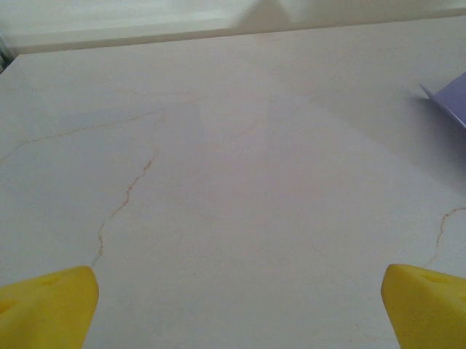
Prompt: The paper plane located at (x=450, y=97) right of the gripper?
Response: Yes.

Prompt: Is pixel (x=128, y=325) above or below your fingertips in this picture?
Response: Below.

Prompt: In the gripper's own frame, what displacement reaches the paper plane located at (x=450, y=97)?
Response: Right by 18.9 cm / up by 2.5 cm / forward by 18.8 cm.

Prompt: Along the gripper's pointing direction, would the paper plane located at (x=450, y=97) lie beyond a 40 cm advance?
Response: No.

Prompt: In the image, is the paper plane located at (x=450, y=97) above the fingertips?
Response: Yes.

